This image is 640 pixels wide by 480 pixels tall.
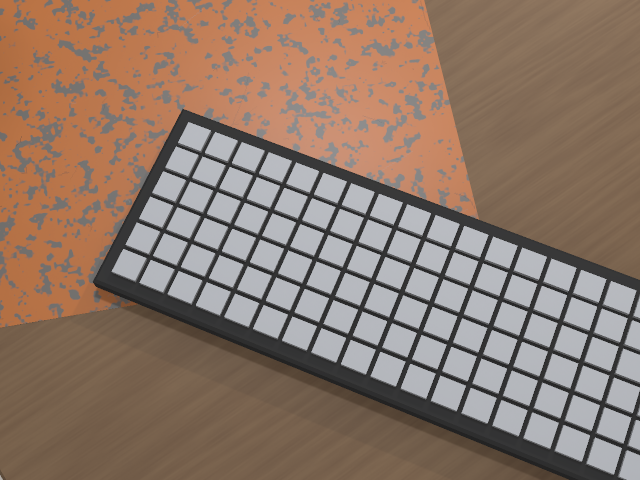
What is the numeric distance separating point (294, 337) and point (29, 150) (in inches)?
8.74

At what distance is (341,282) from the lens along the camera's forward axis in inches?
24.16

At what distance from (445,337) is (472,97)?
17.5cm

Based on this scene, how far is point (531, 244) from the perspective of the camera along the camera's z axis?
24.60 inches

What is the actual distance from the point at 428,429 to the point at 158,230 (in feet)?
0.677

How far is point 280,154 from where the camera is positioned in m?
0.648

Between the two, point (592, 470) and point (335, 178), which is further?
point (335, 178)

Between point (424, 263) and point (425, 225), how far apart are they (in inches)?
0.99

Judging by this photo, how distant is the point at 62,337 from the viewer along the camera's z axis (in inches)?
24.42

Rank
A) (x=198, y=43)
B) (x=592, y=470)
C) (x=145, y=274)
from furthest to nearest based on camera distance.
(x=198, y=43) > (x=145, y=274) > (x=592, y=470)

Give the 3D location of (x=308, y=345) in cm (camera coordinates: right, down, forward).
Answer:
(-0.7, 6.3, 60.0)

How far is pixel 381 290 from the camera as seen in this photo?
61.2 cm

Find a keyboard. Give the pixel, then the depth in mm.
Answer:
[388, 298], 610 mm

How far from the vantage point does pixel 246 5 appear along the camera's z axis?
0.704m

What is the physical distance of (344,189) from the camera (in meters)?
0.639

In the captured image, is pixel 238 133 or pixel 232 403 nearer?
pixel 232 403

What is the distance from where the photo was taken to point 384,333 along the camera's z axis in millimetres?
605

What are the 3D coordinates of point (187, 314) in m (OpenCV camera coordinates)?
(-0.081, 0.045, 0.610)
